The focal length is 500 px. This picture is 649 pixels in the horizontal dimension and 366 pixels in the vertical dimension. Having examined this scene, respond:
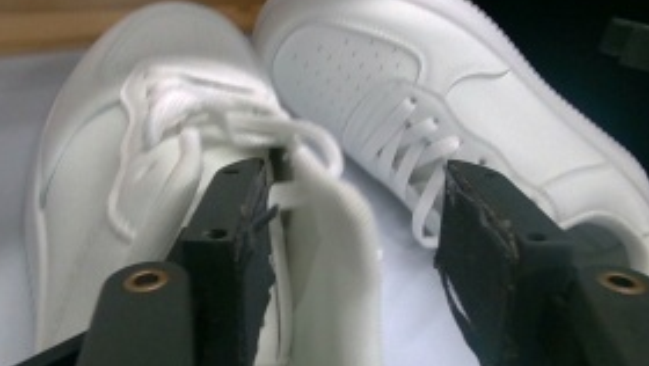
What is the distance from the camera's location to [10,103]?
0.23 m

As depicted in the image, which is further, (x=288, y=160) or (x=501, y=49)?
(x=501, y=49)

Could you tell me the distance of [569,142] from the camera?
0.882 ft

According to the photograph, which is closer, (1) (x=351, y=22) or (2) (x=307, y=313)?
(2) (x=307, y=313)

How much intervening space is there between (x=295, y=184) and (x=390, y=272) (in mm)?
148

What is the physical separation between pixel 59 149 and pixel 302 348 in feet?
0.34

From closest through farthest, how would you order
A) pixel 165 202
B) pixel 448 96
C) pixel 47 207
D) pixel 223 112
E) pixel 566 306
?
pixel 566 306
pixel 165 202
pixel 223 112
pixel 47 207
pixel 448 96

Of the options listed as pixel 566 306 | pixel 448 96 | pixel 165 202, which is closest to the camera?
pixel 566 306

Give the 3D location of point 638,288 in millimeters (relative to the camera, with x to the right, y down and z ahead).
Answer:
(46, 15, 72)

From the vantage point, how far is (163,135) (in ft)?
0.41

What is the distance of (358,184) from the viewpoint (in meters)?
0.31

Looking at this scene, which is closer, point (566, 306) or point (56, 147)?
point (566, 306)

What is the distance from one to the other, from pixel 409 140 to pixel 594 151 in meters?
0.10

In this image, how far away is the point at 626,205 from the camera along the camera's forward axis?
0.27m

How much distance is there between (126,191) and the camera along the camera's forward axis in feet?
0.40

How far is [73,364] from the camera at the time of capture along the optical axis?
2.85 inches

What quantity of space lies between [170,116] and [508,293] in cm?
8.8

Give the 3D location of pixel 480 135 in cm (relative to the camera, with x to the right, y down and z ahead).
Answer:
(8.0, -2.4, 25.9)

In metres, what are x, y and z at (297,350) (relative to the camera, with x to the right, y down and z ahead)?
(-0.008, 0.051, 0.150)

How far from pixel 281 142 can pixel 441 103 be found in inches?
5.68

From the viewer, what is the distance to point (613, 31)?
346 mm

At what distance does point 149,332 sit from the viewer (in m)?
0.06

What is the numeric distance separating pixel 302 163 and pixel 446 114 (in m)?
0.15
